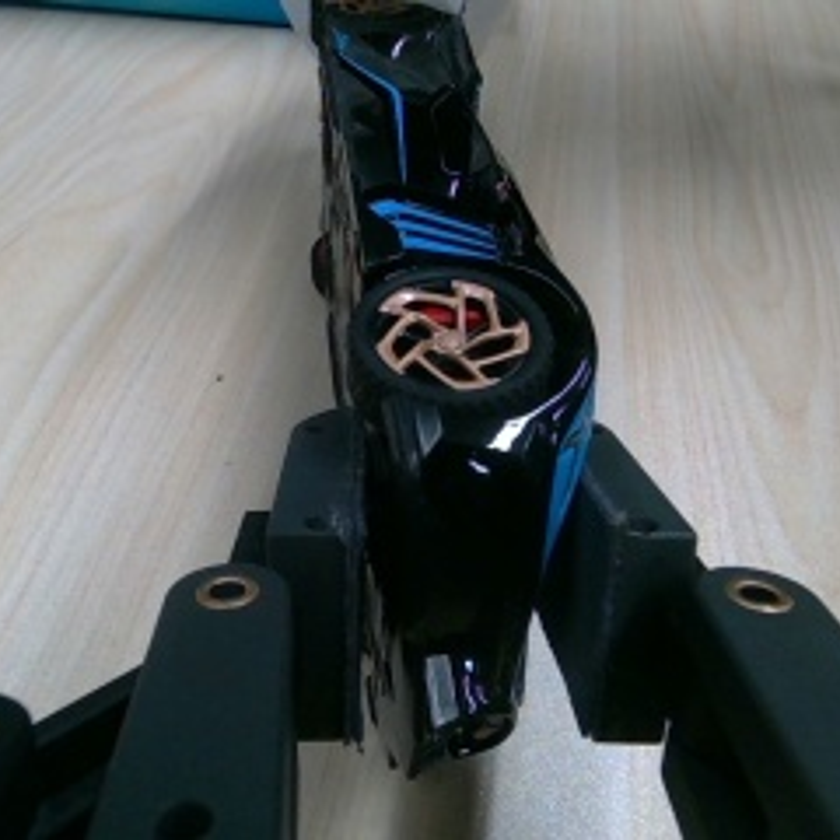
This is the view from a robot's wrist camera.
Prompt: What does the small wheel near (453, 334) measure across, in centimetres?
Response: ~1.8 cm

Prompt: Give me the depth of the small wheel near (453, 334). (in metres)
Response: ~0.069 m

